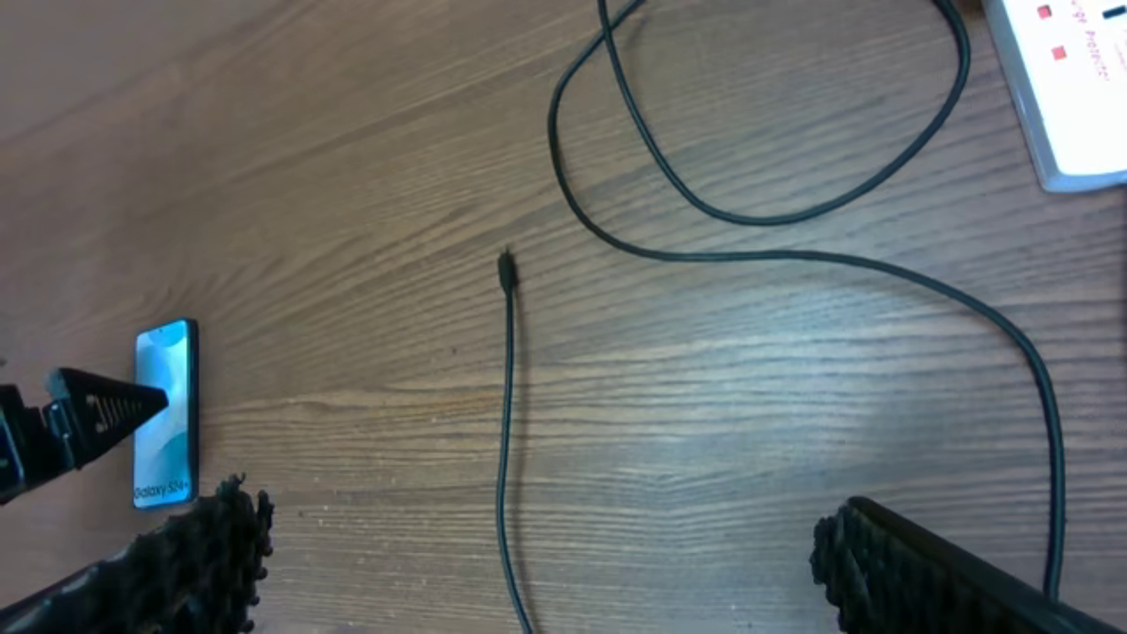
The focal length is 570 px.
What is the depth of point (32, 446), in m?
0.366
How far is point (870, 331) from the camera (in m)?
0.293
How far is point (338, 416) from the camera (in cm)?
42.6
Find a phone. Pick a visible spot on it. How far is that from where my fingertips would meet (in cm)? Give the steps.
Where the fingertips would meet: at (557, 524), depth ≈ 9.5 cm
Phone: at (166, 439), depth ≈ 48.7 cm
Forward = object depth - fingertip depth = 48.7 - 9.5 = 39.2 cm
Right of the fingertips ≈ -33.7 cm
Down from the fingertips ≈ 7.3 cm
Straight-line distance = √(forward² + right² + down²) = √(39.2² + (-33.7)² + 7.3²) = 52.2 cm
